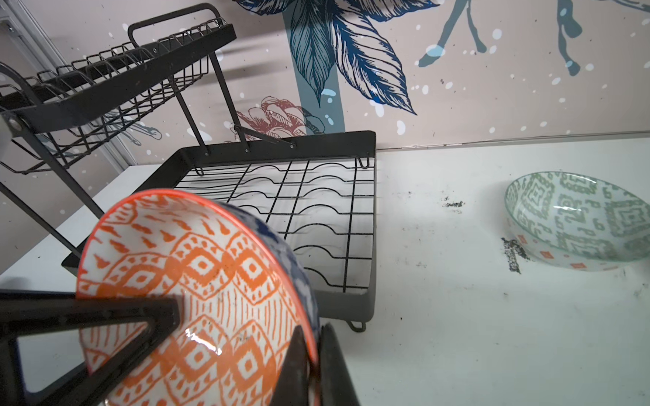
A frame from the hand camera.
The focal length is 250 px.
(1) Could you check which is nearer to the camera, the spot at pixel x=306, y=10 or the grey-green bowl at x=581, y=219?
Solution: the grey-green bowl at x=581, y=219
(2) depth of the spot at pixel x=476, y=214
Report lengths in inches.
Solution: 13.9 inches
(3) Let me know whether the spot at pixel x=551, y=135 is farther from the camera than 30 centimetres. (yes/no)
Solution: yes
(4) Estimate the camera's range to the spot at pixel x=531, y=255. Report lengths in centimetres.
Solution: 30.0 centimetres
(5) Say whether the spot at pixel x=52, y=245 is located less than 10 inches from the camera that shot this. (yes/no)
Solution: no
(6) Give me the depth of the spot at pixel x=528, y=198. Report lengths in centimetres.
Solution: 31.8 centimetres
